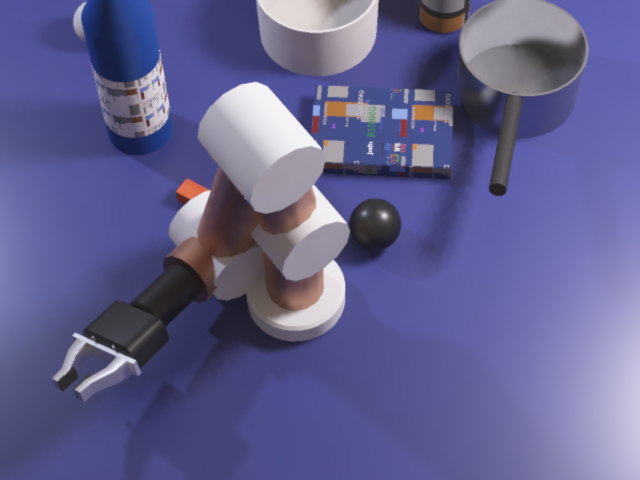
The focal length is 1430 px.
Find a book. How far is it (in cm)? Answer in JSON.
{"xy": [384, 131], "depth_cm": 190.7}
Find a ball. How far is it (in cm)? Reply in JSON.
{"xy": [375, 224], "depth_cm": 178.5}
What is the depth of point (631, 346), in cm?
175.6
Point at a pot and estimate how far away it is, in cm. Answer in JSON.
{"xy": [520, 64], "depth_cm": 199.2}
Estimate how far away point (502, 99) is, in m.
1.863
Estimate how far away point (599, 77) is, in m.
1.982
